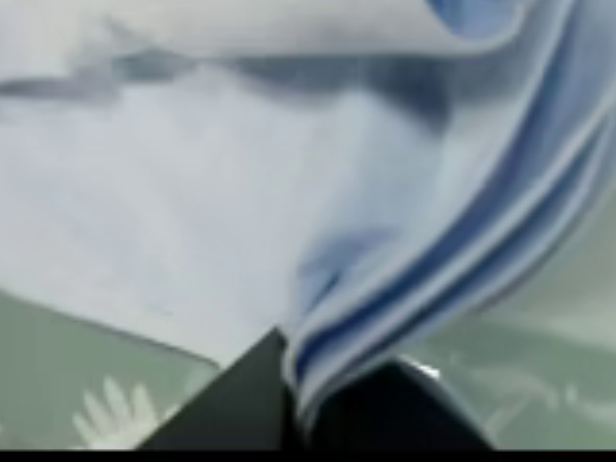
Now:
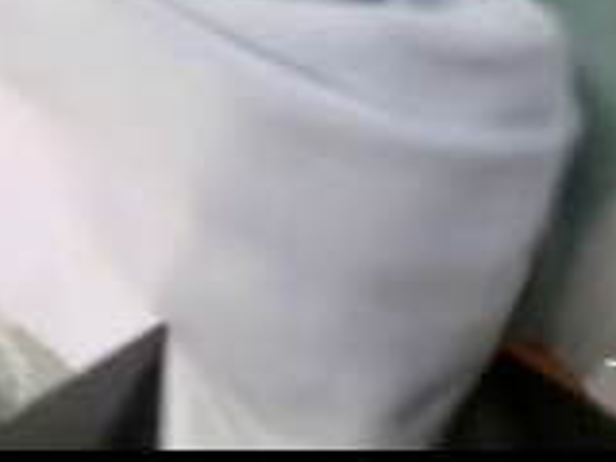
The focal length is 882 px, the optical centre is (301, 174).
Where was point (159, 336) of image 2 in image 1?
on the gripper
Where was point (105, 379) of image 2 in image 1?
on the gripper
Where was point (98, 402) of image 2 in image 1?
on the gripper
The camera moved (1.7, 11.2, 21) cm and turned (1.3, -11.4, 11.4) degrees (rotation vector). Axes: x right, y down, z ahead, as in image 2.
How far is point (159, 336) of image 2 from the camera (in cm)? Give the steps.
In image 1: it moves with the camera, so can't triangulate
Depth ≈ 18.6 cm
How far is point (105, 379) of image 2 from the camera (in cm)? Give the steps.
In image 1: it moves with the camera, so can't triangulate
Depth ≈ 15.8 cm
